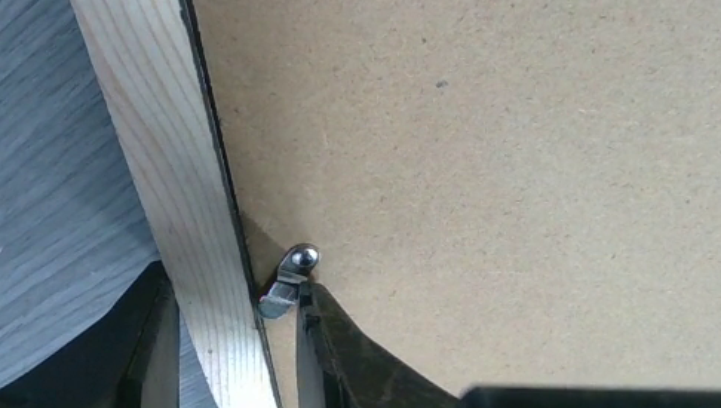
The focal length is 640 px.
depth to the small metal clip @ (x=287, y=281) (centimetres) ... 14
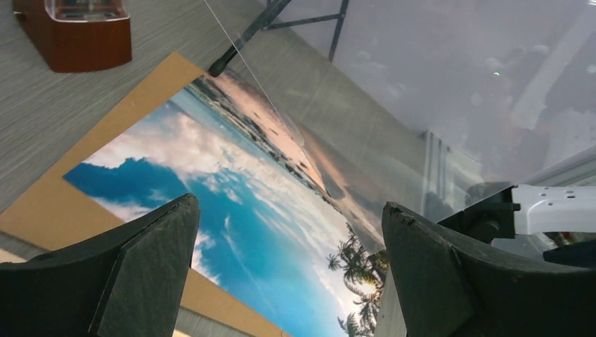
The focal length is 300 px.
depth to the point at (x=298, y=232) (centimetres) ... 41
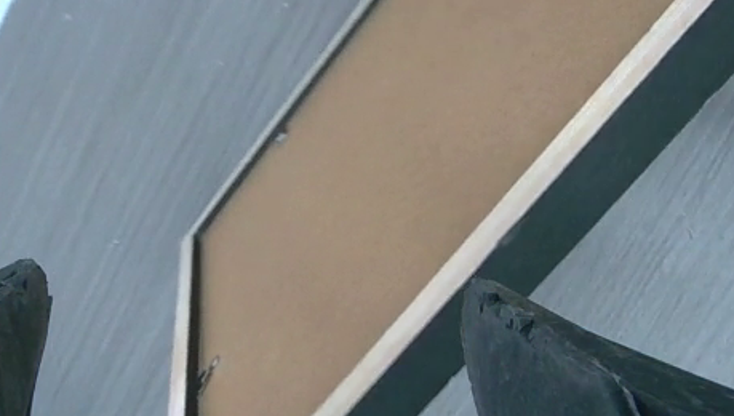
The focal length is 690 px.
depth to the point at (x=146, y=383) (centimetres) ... 55
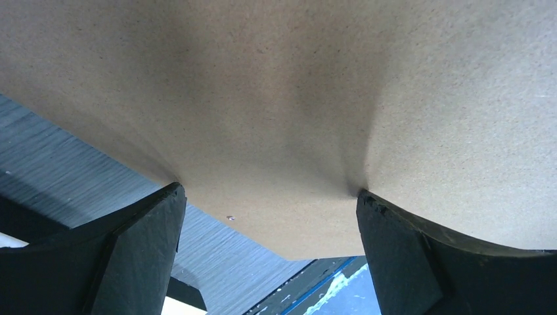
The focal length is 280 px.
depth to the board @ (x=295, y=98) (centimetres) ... 10
